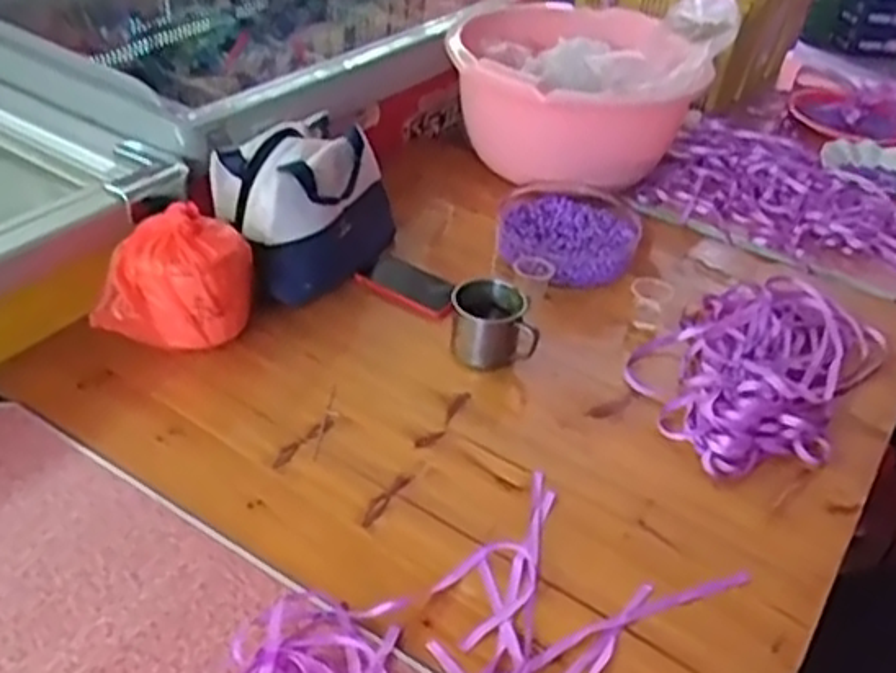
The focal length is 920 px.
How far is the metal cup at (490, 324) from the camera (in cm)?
108.5
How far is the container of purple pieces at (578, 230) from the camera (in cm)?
130.9
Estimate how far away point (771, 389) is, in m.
1.079
